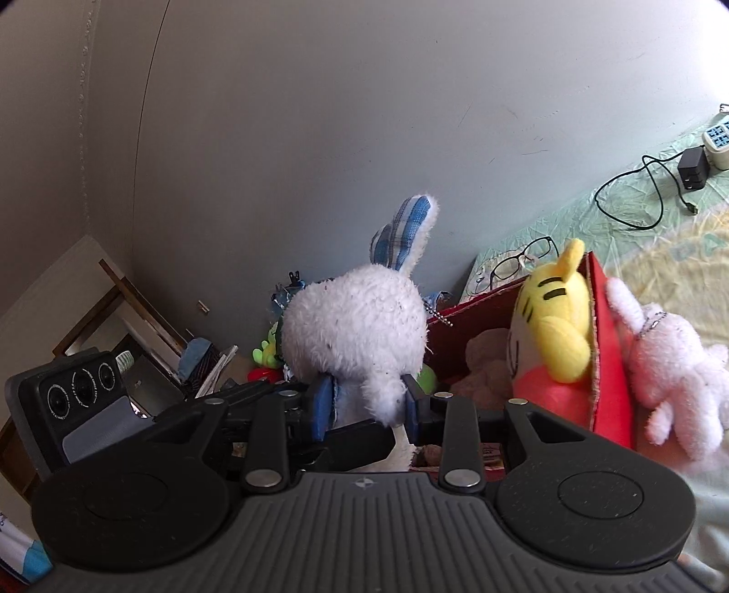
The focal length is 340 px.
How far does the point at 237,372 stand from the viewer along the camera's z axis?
122.9 cm

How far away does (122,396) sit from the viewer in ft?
0.573

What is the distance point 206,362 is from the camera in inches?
51.07

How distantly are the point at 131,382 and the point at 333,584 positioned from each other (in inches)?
169.75

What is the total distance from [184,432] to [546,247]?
0.618m

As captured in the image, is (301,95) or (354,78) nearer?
(354,78)

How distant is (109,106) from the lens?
1.003m

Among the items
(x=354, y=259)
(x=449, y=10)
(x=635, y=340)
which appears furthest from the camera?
(x=354, y=259)

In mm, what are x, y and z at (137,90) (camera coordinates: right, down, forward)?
(-866, -777, 879)

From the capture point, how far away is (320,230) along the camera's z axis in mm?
981

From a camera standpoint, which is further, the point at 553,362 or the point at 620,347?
the point at 620,347

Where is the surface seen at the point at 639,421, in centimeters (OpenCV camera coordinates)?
(22.2, 10.2, 19.8)

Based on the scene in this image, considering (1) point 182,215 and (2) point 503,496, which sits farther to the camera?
(1) point 182,215

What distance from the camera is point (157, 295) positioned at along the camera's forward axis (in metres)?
2.076

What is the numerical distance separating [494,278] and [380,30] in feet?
1.814

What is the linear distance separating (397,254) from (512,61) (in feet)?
1.843

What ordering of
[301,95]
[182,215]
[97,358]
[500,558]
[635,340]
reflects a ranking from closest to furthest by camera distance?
[500,558] < [97,358] < [635,340] < [301,95] < [182,215]

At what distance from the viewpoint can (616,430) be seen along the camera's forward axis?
6.40 inches

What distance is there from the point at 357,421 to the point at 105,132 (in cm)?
183.5

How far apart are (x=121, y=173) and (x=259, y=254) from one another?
0.960m

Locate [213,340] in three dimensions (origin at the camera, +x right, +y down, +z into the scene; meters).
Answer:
(-0.996, 0.284, 2.030)

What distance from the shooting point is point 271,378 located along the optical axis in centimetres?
106.8

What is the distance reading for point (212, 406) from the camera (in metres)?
0.087
